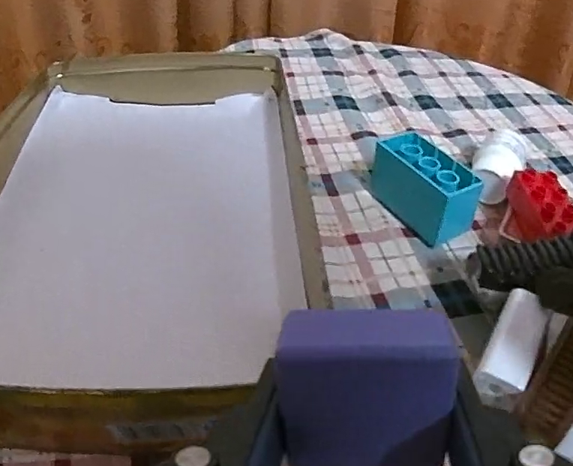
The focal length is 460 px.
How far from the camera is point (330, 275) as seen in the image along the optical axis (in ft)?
0.79

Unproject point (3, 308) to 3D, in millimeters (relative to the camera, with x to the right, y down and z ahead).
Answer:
(-147, 35, 200)

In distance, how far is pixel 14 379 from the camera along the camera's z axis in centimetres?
17.3

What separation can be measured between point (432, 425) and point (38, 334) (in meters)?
0.18

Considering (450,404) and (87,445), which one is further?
(87,445)

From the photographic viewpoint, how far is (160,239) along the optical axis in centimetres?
24.5

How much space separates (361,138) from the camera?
340 millimetres

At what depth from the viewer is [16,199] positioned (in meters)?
0.26

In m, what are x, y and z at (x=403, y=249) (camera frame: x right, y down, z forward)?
(0.067, 0.009, 0.256)

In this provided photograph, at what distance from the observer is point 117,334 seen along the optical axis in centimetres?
19.7

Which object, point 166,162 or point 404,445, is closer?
point 404,445

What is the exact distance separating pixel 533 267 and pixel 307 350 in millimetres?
150

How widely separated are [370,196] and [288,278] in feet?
0.31

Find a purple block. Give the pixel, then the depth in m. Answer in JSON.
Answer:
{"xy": [364, 400], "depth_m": 0.092}

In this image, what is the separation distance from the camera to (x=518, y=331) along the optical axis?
168 millimetres

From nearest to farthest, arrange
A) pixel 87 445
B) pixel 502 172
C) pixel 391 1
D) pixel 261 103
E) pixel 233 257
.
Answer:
pixel 87 445, pixel 233 257, pixel 502 172, pixel 261 103, pixel 391 1

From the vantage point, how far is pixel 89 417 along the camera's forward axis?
0.448ft

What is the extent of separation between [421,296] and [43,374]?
0.624 ft
